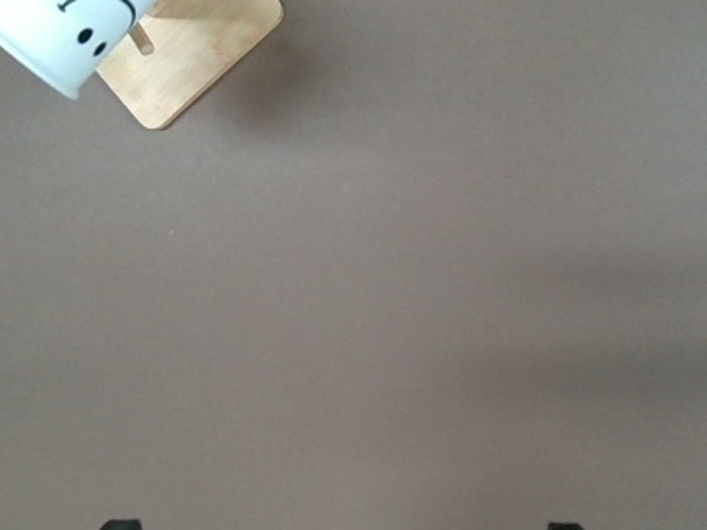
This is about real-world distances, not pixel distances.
The Euclidean distance from the point at column 170, row 7 to the point at column 304, row 152 measures 16.3 cm.
Between the point at column 14, row 513 and the point at column 575, row 113, the lens is nearest to the point at column 575, row 113.
Measured point to point, the point at column 247, row 64 and the point at column 699, row 345 are 47.1 cm apart.
From the viewpoint of this photo, the point at column 170, row 7 is 59.5 cm away.
From the look of it, the point at column 304, row 152 is 61.0 cm from the camera.
Going straight from the point at column 14, row 513 to the point at column 575, row 113 covers 65.4 cm.
In camera coordinates, the point at column 247, row 64 has a depth of 60.5 cm.
The distance between the lens and the point at column 191, row 345 is 64.0 cm.
